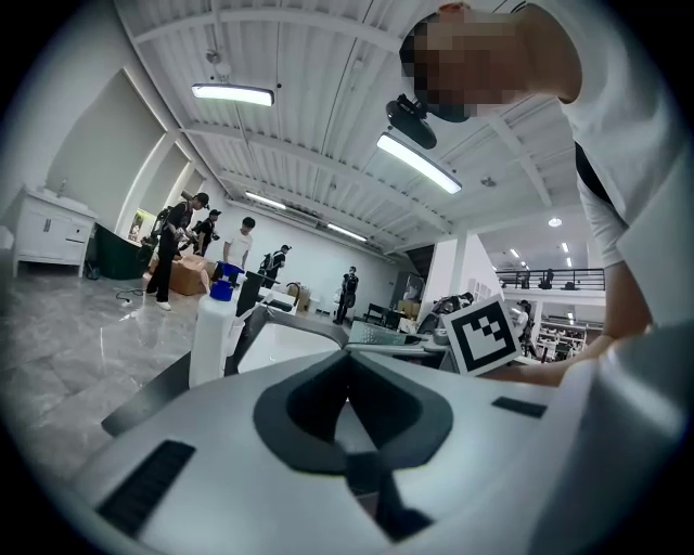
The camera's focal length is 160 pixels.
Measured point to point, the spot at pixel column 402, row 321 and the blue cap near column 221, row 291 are 3.18 metres apart.
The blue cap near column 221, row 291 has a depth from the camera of 0.19 metres.
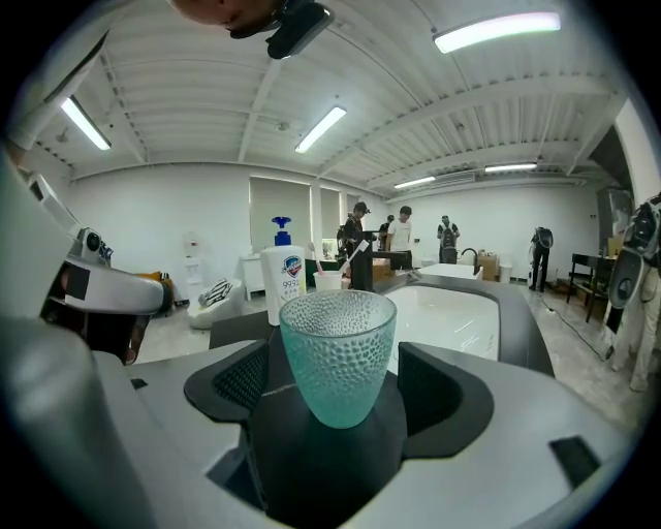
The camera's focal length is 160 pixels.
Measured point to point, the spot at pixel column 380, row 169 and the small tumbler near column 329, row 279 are 4.37 metres apart.
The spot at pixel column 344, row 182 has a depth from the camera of 4.02 metres.
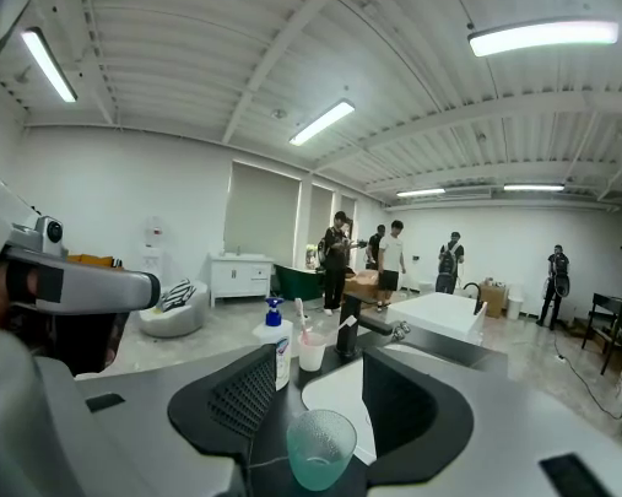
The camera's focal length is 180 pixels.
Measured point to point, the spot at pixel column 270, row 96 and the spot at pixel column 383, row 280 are 3.37 metres apart.
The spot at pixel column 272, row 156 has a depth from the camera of 3.28 metres.
